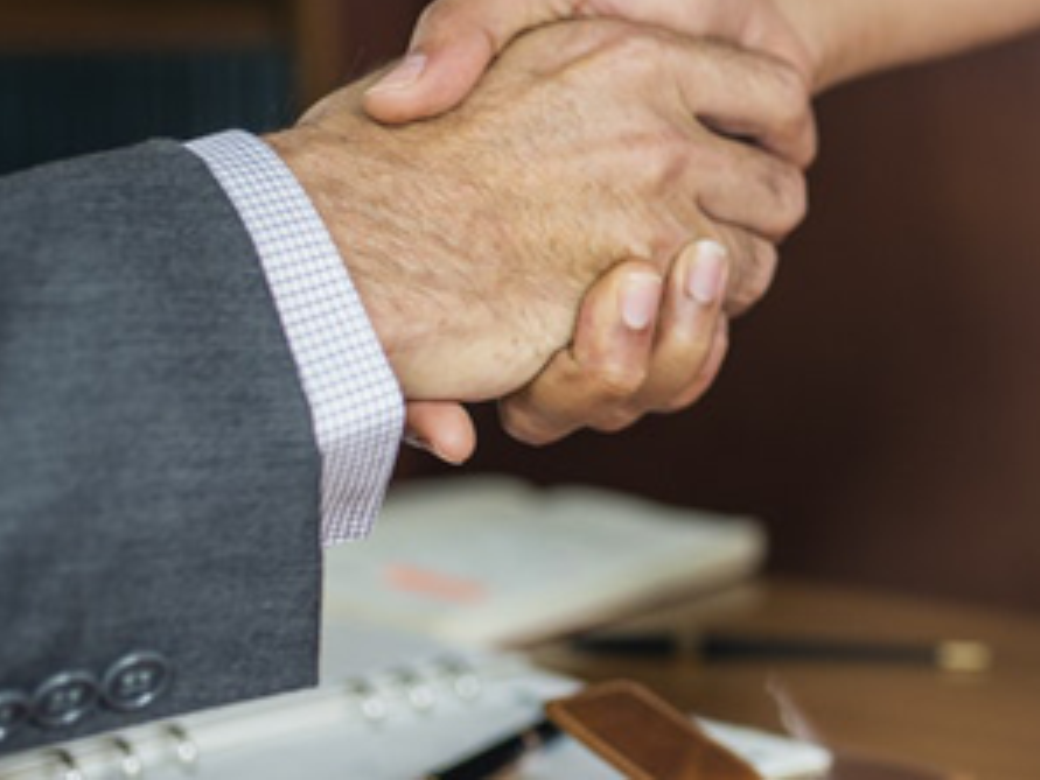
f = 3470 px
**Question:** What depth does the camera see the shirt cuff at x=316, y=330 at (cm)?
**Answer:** 81.9 cm

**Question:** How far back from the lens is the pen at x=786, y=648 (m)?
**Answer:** 1.076 m

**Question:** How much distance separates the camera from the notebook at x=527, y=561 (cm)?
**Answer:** 117.6 cm

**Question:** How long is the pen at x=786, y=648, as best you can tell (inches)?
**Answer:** 5.1 in

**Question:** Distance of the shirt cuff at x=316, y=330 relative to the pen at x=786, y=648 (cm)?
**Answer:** 30.6 cm

